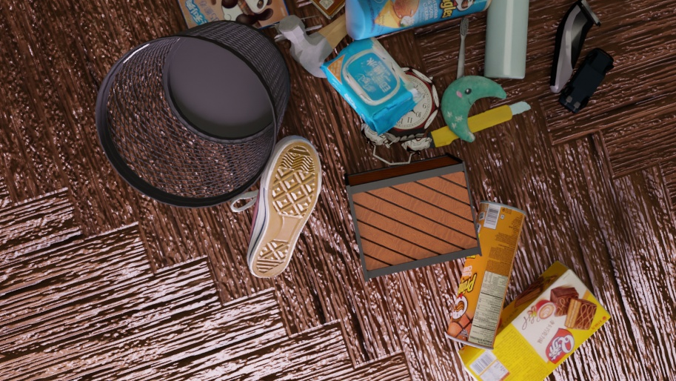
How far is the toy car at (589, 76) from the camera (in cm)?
110.6
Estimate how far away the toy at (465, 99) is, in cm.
107.3
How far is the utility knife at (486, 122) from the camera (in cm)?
109.9
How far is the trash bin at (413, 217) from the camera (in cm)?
103.1
